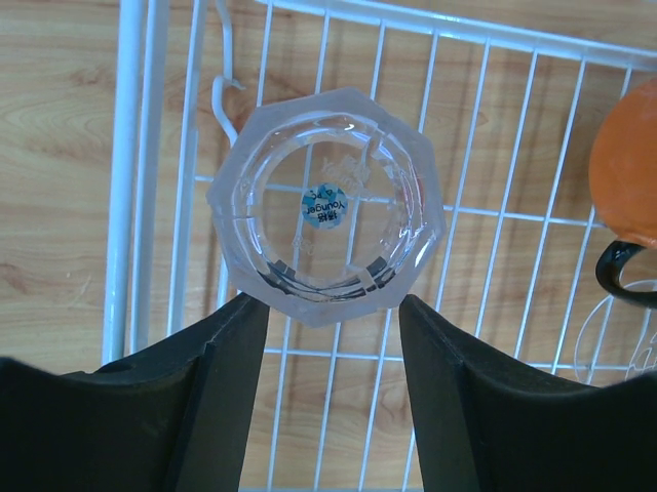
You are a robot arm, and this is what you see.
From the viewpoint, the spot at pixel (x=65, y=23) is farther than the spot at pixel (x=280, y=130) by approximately 9.2 cm.
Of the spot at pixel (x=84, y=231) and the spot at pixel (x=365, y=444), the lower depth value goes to the spot at pixel (x=84, y=231).
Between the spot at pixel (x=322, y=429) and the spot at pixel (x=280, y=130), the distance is 22.0 cm.
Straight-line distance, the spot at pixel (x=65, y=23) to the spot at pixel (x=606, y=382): 41.2 cm.
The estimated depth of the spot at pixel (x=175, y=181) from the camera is 23.0 cm.
